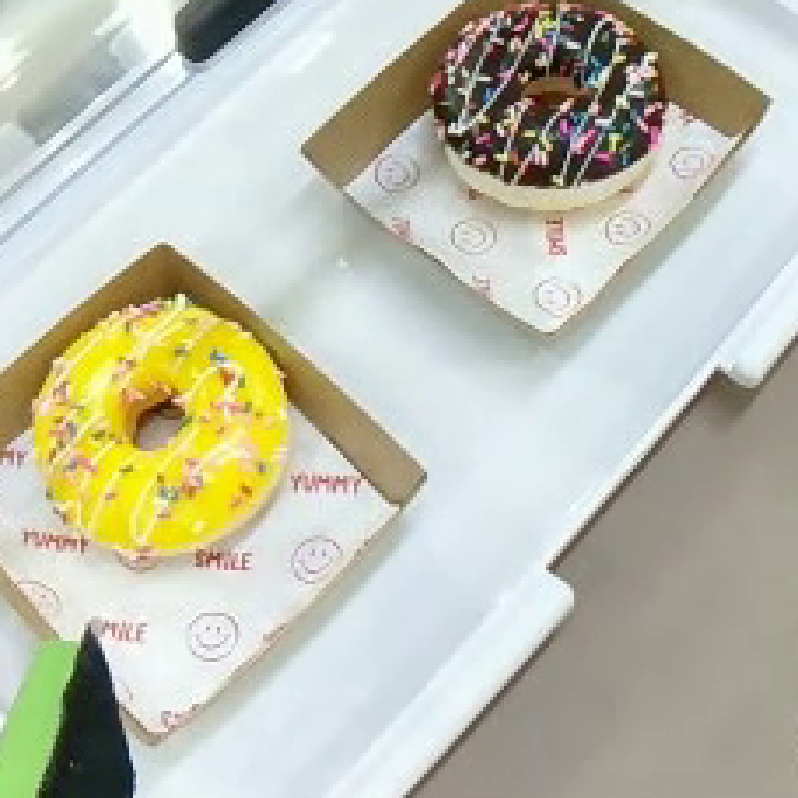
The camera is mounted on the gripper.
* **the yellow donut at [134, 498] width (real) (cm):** 9.2
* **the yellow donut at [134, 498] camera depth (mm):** 421
